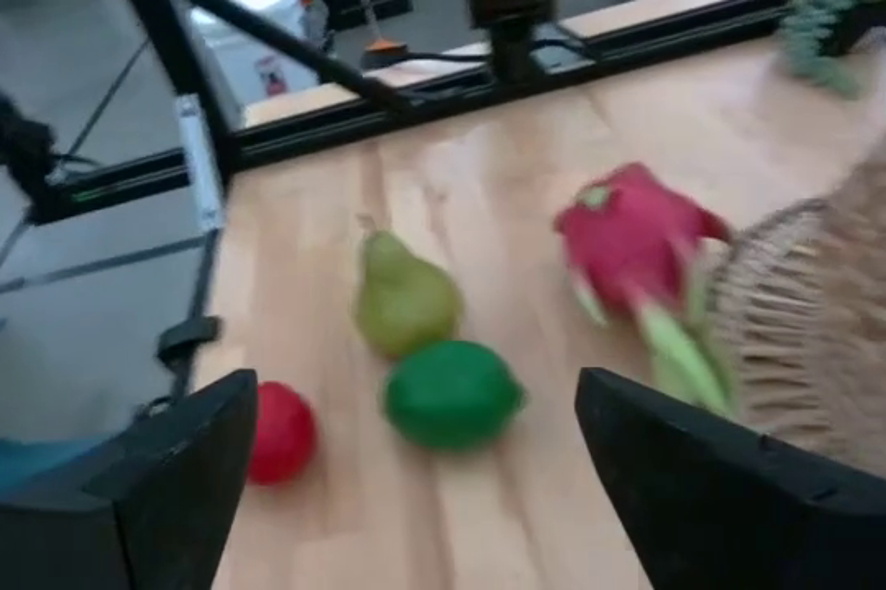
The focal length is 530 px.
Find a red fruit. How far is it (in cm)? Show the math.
Position in the image: (287, 436)
Endpoints: (279, 481), (290, 389)
Size in pixels = sqrt((290 - 279)**2 + (481 - 389)**2) = 93 px
Real size ~ 5.7 cm
Depth = focal length * real size / size in pixels = 530 * 5.7 / 93 = 32.5 cm
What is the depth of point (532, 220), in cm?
46.6
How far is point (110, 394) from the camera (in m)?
1.573
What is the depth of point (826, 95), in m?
0.486
